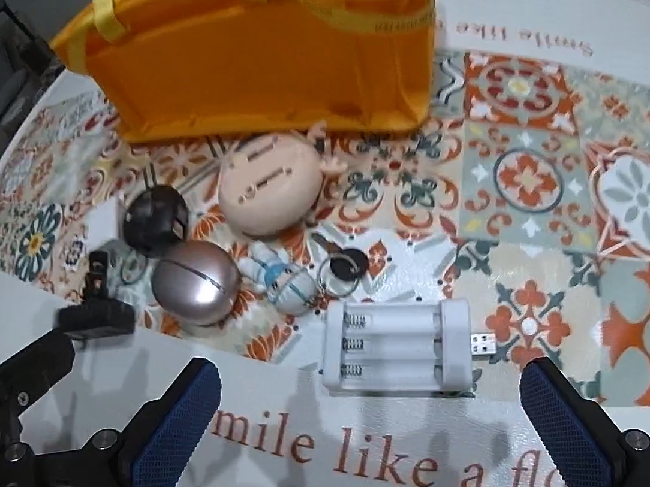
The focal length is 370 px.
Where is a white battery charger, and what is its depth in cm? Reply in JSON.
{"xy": [397, 345], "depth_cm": 19.1}
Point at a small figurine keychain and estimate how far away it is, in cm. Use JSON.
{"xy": [286, 283], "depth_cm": 19.0}
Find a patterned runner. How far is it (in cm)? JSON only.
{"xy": [646, 205], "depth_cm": 20.9}
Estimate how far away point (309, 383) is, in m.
0.192
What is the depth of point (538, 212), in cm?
21.7
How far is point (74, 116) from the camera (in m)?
0.371
